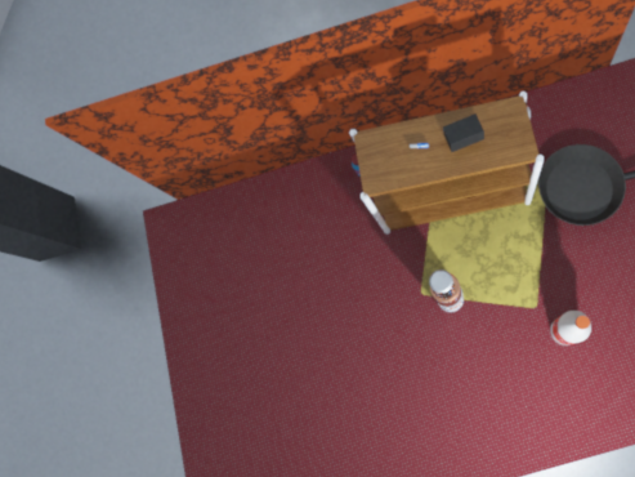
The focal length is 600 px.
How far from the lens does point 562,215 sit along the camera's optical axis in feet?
5.267

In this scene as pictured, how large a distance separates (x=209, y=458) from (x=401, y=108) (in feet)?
3.941

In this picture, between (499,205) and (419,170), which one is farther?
(499,205)

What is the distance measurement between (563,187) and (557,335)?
43.8cm

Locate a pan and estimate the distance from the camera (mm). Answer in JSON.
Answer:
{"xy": [587, 183], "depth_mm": 1615}

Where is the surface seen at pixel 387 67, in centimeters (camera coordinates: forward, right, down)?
(168.2, 20.3, -49.1)

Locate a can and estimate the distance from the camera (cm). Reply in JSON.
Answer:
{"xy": [442, 284], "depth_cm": 132.3}

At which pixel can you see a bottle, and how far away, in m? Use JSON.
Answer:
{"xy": [571, 328], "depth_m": 1.341}

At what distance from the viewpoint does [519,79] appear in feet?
6.295

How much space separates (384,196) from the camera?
1569 mm

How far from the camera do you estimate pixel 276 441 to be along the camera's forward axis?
170.6 centimetres

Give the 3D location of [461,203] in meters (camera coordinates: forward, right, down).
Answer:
(1.688, 0.422, -0.104)

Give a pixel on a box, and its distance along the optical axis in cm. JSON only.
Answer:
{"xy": [464, 133], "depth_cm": 131.2}

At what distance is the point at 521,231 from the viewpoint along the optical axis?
5.389 ft

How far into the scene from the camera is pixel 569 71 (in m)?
1.940

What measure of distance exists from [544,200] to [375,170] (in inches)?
21.26

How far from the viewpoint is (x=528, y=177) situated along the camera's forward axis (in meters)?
1.477

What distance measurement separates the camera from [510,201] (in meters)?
1.650

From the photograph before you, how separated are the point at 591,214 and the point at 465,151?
510 mm
